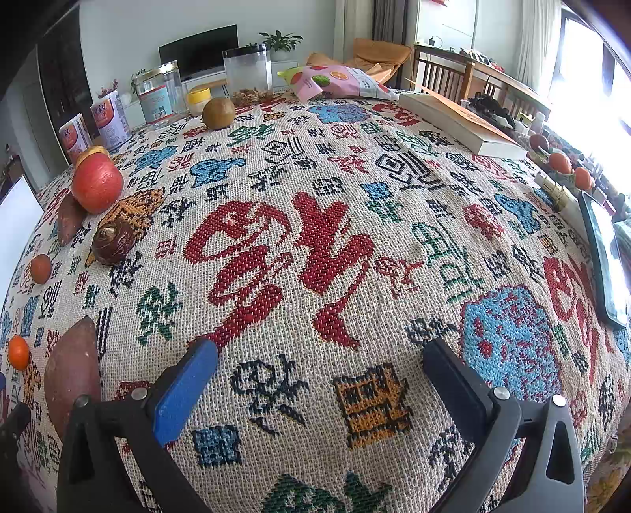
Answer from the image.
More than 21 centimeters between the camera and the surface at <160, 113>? Yep.
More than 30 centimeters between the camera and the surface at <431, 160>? Nope.
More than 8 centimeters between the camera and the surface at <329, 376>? Yep.
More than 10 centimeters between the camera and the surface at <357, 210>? Yep.
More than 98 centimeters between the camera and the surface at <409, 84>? Yep.
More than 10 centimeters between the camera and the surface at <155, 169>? Yep.
